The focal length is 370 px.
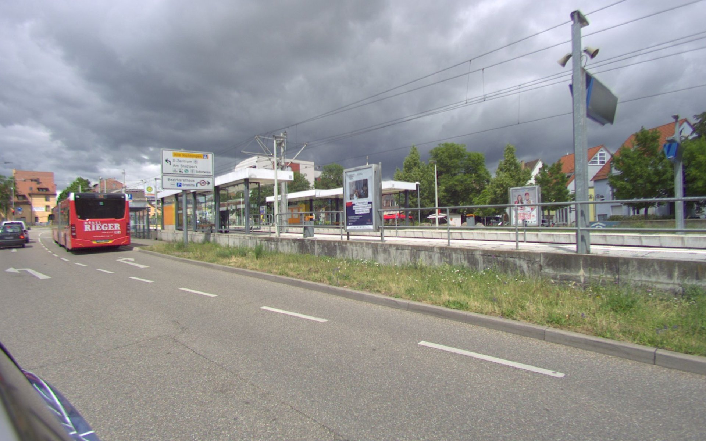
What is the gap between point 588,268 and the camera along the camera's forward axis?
621cm

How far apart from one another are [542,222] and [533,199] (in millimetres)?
1125

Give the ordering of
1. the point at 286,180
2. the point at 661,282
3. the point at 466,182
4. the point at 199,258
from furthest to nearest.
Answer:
the point at 466,182 > the point at 286,180 > the point at 199,258 > the point at 661,282

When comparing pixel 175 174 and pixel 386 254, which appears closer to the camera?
pixel 386 254

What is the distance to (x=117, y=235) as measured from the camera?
18895 millimetres

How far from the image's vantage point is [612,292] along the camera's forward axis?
542 centimetres

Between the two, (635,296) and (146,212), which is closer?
(635,296)

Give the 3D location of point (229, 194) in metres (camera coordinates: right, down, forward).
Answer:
(-6.18, -1.25, 19.25)

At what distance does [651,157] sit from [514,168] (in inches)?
636

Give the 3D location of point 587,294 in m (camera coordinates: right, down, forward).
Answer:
(3.83, 1.17, 5.87)

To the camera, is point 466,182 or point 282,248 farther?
point 466,182

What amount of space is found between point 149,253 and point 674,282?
19261 millimetres

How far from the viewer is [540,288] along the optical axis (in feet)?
19.5

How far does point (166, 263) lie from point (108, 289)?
5.83m

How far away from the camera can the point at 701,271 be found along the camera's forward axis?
5152 mm

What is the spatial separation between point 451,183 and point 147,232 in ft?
134

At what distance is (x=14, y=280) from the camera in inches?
445

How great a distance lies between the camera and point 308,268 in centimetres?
1024

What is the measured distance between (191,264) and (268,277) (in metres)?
4.94

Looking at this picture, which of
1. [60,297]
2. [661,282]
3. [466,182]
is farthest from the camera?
[466,182]

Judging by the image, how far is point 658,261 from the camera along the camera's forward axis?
554 cm

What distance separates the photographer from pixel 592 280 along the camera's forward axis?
6.15 m

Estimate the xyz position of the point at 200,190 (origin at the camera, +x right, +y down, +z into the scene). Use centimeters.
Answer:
(-739, -138, 1846)
